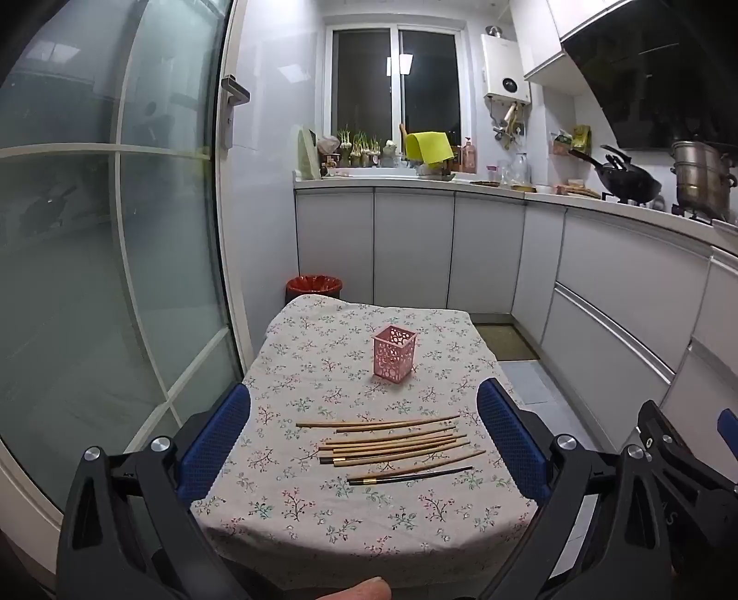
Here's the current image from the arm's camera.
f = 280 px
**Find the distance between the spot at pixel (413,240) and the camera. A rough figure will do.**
141 cm.

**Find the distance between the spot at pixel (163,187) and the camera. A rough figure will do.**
33 cm.

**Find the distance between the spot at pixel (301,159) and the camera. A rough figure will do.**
135 cm.

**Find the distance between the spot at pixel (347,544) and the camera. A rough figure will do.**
27 cm.

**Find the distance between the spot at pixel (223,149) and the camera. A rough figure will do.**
47 cm.

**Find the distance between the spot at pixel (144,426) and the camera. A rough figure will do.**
28 cm.

